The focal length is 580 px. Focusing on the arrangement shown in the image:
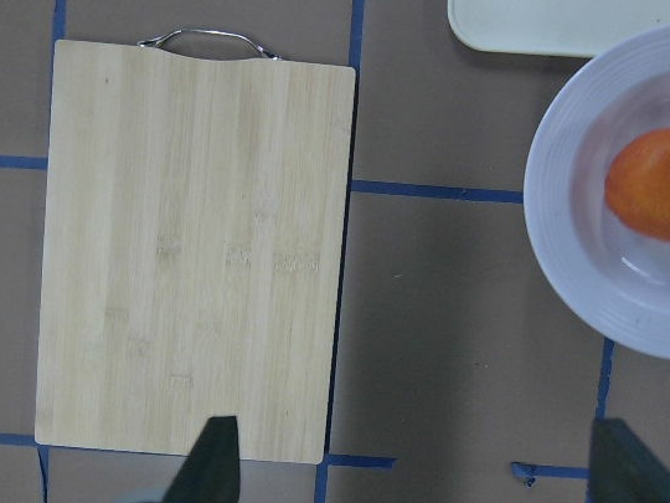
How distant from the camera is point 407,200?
0.483 m

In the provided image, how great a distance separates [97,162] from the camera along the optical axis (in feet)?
1.566

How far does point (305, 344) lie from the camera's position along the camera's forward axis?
48.7cm

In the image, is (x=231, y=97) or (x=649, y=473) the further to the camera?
(x=231, y=97)

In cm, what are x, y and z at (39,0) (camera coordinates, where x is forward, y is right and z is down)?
(47.2, -24.0, -20.4)

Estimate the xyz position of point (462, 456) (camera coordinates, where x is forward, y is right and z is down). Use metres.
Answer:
(0.502, 0.111, 0.179)

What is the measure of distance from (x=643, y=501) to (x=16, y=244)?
0.501 m

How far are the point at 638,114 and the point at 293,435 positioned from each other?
37.1 cm

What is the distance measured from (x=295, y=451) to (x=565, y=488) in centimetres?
24.0

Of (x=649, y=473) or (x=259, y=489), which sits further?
(x=259, y=489)

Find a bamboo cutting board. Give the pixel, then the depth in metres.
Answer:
(191,241), 0.481 metres

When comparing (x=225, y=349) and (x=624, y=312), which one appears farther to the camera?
(x=225, y=349)

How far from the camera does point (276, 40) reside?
0.473m

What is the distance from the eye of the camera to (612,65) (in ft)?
1.277

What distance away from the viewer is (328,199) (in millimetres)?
477

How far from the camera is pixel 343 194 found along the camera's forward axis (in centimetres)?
47.7

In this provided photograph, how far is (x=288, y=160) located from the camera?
47.5cm

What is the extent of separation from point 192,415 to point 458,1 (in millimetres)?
409
